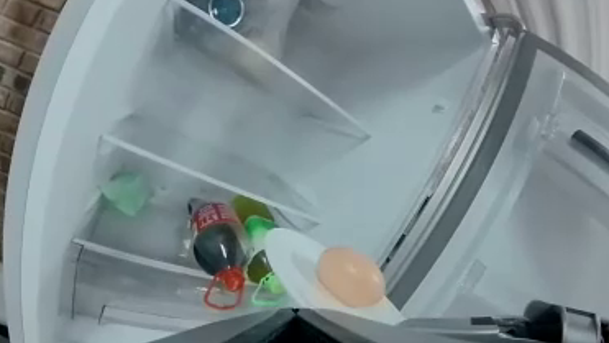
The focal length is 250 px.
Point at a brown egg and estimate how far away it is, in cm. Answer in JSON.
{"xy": [350, 274], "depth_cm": 17.9}
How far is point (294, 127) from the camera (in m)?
0.679
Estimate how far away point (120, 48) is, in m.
0.187
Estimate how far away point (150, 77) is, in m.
0.473
